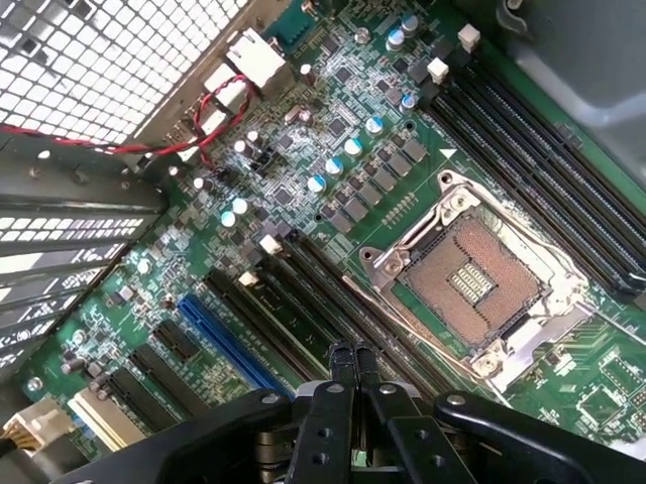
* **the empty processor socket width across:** 5.8 centimeters.
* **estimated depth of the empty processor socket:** 20.3 centimeters.
